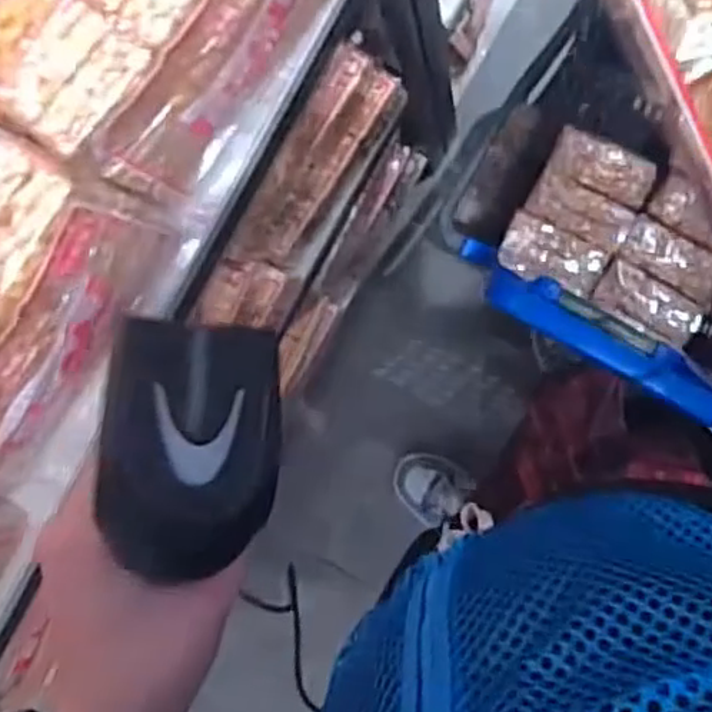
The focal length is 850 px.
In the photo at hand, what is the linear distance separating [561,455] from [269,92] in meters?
0.340

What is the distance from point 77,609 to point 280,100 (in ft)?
1.263

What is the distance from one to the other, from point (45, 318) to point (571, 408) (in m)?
0.391

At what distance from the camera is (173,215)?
60.9 centimetres

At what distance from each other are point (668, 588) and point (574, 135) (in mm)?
841

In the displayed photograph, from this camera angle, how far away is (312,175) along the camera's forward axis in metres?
0.856

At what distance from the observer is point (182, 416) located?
13.68 inches

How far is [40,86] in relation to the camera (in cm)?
49.3

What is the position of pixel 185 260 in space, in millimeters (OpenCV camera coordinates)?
(-119, -69, 619)

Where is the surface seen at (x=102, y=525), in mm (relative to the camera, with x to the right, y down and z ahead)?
(-98, 66, 348)

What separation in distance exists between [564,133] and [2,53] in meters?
0.751

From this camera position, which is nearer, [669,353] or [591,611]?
[591,611]

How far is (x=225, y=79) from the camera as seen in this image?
0.538m

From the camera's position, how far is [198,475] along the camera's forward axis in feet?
1.102

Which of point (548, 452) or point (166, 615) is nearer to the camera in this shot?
point (166, 615)

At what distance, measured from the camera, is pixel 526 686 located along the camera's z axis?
321 mm

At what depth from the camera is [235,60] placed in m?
0.534

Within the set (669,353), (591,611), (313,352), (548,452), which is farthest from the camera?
(313,352)

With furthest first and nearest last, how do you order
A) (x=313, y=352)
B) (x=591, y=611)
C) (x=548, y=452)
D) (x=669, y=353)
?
(x=313, y=352) → (x=669, y=353) → (x=548, y=452) → (x=591, y=611)

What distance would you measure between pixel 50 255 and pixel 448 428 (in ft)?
3.236

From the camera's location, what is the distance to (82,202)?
19.64 inches

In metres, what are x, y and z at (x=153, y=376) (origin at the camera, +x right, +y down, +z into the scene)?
(-0.078, 0.007, 0.343)
